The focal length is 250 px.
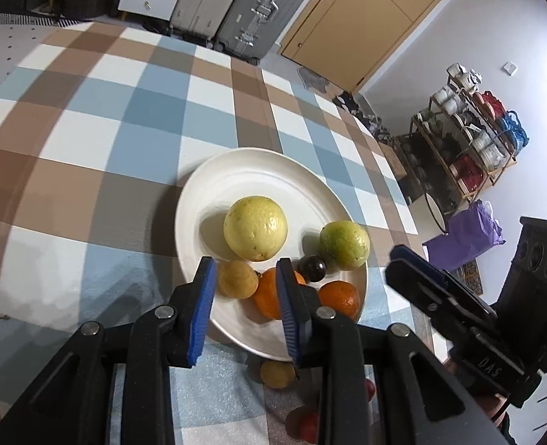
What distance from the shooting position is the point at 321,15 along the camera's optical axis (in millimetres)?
1679

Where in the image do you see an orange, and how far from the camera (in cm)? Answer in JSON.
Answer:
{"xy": [268, 299], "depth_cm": 17.1}

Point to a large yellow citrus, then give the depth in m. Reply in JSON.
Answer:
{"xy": [256, 227], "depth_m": 0.173}

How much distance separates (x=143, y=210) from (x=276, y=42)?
2.425 meters

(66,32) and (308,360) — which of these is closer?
(308,360)

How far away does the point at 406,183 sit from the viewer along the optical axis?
1529 mm

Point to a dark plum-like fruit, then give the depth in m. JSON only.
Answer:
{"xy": [313, 268], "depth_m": 0.217}

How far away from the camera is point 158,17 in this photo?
1070 millimetres

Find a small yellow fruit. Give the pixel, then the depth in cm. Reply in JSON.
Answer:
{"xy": [237, 279], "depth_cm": 16.6}

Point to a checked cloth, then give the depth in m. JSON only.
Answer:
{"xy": [99, 135], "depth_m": 0.178}

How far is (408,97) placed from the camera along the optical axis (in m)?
2.006

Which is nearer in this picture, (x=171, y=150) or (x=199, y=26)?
(x=171, y=150)

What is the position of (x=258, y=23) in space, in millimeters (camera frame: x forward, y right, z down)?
(1211, -62, -1245)

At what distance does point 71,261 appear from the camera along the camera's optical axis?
5.02 inches

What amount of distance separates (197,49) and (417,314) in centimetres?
56.1

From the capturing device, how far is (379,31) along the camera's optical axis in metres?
1.831

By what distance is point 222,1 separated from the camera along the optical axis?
1.051 m

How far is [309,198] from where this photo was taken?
27.8 cm

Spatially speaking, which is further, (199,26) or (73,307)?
(199,26)

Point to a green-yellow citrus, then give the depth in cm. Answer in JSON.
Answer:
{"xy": [345, 245], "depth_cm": 22.4}

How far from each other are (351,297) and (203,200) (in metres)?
0.150

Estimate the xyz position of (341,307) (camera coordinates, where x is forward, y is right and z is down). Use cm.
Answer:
(19.5, 5.7, 7.1)

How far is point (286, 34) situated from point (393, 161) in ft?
5.028
